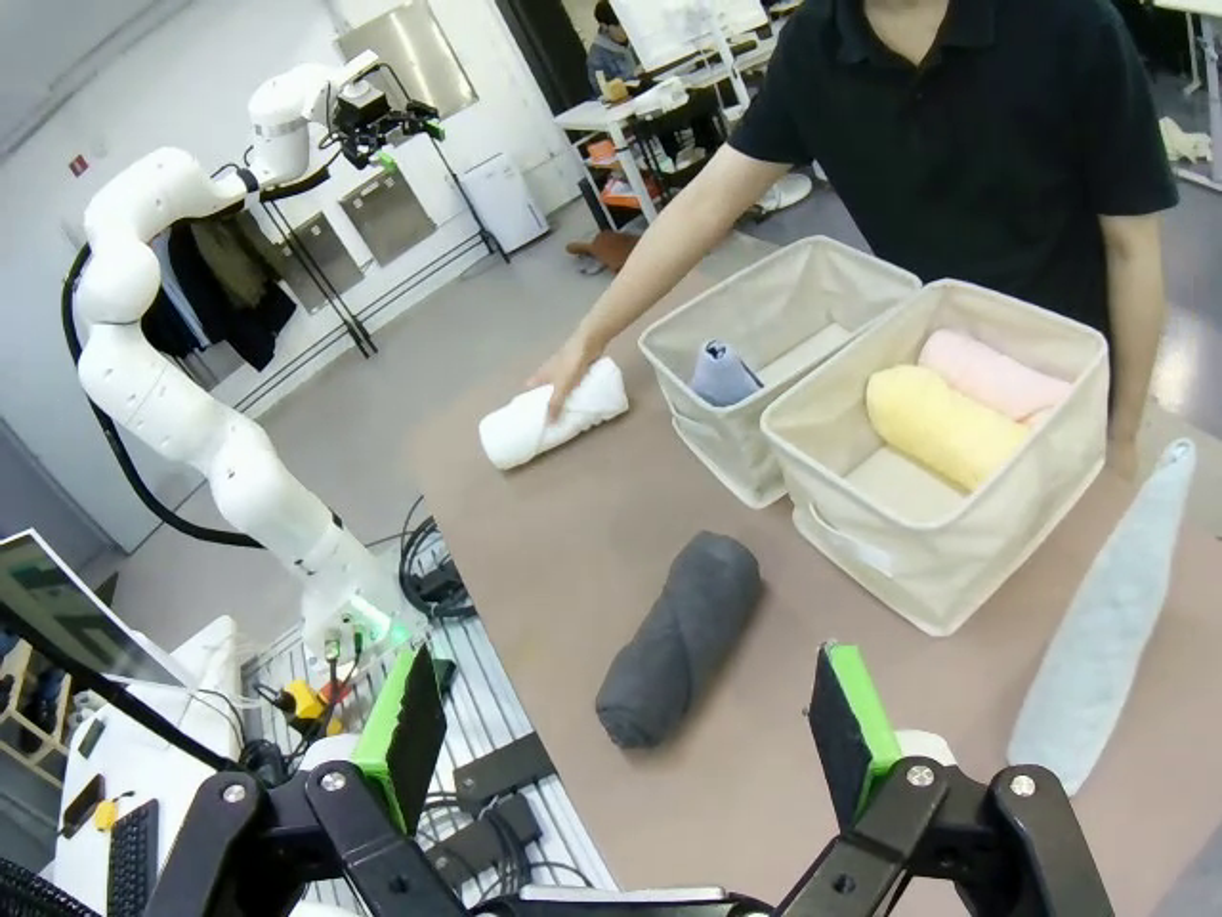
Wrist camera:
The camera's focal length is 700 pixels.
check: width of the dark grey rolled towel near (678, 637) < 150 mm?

Yes

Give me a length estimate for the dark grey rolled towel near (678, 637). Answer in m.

0.212 m

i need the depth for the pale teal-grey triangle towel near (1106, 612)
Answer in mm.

376 mm

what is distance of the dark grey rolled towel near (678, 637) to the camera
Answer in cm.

57.8 cm

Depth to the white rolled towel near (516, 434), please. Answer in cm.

93.6 cm

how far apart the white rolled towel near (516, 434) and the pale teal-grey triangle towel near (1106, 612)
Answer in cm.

74.0 cm

